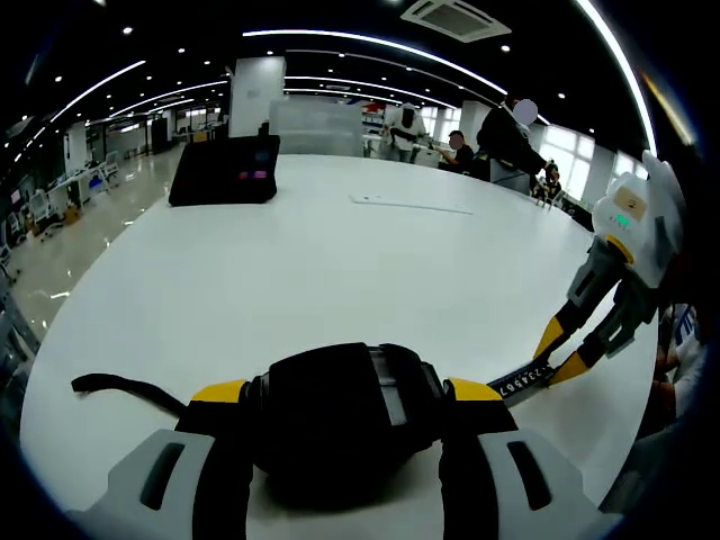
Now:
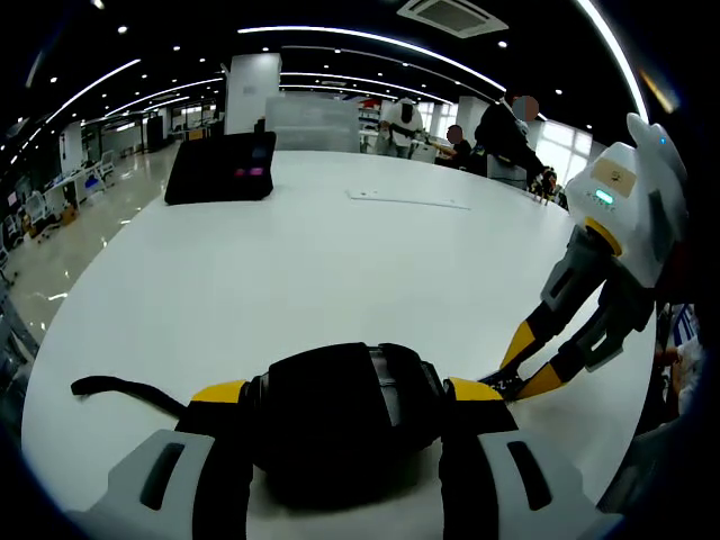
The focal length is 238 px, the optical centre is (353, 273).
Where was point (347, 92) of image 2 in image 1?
[351, 97]
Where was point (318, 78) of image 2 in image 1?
[323, 82]
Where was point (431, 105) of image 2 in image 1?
[434, 109]
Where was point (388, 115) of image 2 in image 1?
[389, 119]
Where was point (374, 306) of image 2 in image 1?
[376, 309]
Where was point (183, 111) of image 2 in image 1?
[188, 114]
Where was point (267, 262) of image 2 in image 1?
[270, 265]
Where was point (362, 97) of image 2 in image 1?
[366, 101]
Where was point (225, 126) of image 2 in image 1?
[229, 129]
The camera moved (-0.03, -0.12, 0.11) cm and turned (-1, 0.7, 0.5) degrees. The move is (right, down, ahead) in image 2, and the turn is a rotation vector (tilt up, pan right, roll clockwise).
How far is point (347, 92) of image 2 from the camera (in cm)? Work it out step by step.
Match in image 1: (351, 97)
Lens distortion: too large to triangulate
Depth by eye ≈ 491.0 cm
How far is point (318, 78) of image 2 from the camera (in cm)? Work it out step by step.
Match in image 1: (323, 82)
Lens distortion: too large to triangulate
Depth by eye ≈ 460.8 cm
